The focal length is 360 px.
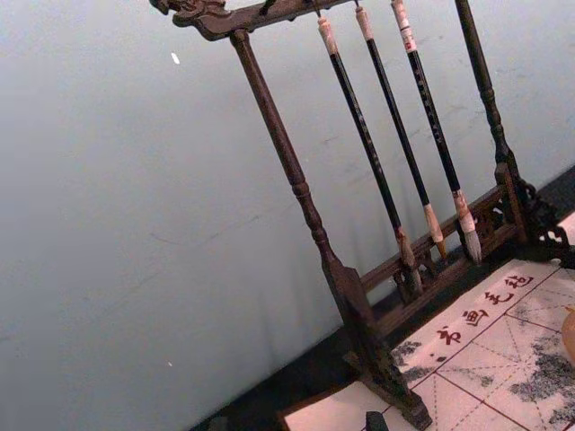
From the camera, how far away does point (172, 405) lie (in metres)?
0.381

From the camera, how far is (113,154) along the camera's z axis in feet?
1.083

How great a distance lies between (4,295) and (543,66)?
712mm

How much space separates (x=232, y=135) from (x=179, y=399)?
11.43 inches

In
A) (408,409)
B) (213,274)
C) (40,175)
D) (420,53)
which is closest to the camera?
(408,409)

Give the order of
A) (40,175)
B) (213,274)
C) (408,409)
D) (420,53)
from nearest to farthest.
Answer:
(408,409) < (40,175) < (213,274) < (420,53)

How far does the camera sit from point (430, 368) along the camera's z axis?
0.258m

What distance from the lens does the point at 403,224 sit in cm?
45.8

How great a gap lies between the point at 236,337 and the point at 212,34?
1.015 ft

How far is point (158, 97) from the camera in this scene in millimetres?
335

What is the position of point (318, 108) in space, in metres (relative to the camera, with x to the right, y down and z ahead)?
(0.033, -0.113, 0.393)

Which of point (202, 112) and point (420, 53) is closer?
point (202, 112)

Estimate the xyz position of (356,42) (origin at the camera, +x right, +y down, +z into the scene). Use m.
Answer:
(0.076, -0.189, 0.396)

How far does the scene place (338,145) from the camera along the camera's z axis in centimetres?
40.9

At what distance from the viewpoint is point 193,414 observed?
1.279ft

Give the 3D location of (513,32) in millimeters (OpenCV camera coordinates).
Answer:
(306, -242, 477)

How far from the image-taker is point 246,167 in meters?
0.375

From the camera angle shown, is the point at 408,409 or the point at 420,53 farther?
the point at 420,53

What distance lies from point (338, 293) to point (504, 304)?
14.7 centimetres

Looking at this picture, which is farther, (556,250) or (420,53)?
(420,53)

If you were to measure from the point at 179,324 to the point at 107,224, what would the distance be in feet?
0.419

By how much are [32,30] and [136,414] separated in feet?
1.238

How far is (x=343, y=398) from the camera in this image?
27.3 cm
